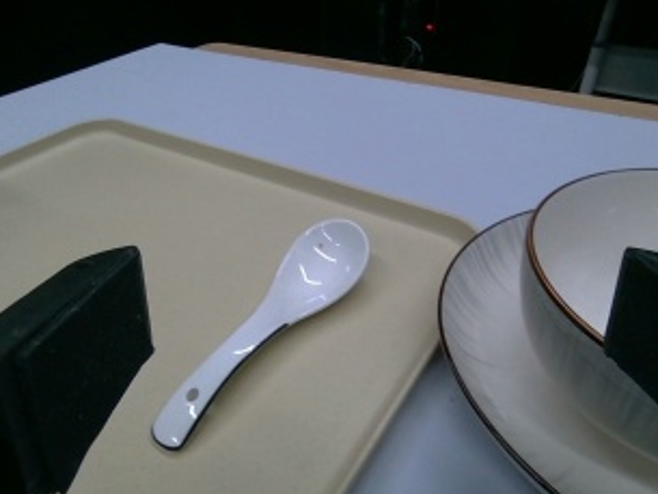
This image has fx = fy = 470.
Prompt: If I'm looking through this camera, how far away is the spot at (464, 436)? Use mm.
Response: 180 mm

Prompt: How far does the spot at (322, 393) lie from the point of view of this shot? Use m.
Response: 0.198 m

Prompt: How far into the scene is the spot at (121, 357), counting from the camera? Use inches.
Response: 3.1 in

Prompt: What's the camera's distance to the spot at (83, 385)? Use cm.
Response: 6.9 cm

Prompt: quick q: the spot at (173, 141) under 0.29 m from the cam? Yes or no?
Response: No

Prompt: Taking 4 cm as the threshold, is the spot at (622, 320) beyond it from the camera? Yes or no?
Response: Yes

